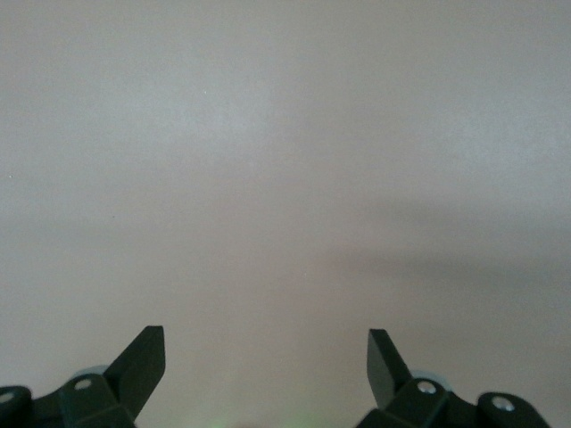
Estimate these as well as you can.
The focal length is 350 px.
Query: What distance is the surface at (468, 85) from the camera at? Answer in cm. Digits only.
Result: 53.1
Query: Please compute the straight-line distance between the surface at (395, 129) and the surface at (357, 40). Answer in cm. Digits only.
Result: 15.0
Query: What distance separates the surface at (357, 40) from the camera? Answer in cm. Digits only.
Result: 53.2
